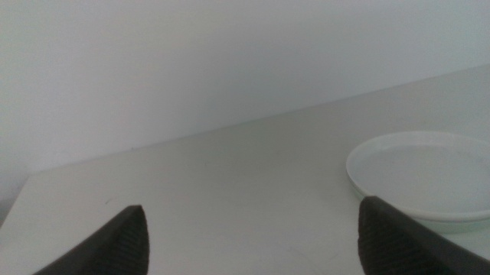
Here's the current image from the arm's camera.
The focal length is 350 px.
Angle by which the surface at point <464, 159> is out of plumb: 87 degrees
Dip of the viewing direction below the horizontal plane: 25 degrees
